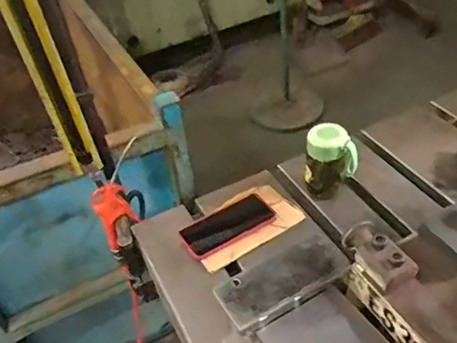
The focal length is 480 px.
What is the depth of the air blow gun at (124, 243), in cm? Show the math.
Opposite edges: (106, 182), (157, 297)
Physical size across the view ≈ 23.5 cm
Apparent size = √((157 - 106)² + (297 - 182)²) = 126 px
Distance = focal length · physical size / apparent size = 480 · 23.5 / 126 = 89.5 cm
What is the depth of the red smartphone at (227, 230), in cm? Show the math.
Opposite edges: (187, 247), (266, 203)
Physical size across the view ≈ 15.5 cm
Apparent size = √((266 - 187)² + (247 - 203)²) = 90 px
Distance = focal length · physical size / apparent size = 480 · 15.5 / 90 = 82.7 cm
